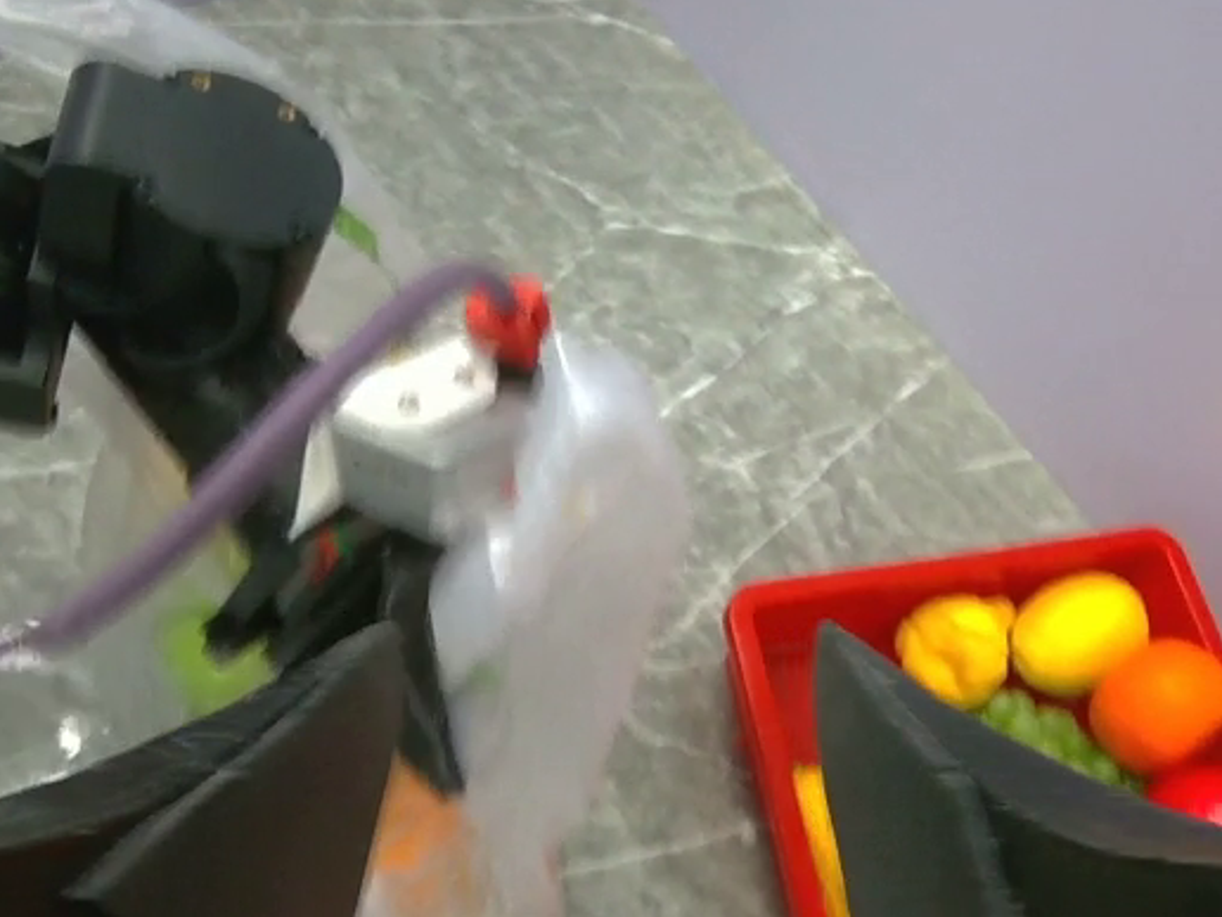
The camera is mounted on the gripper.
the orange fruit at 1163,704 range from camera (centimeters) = 49.5
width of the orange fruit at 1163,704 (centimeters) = 7.7
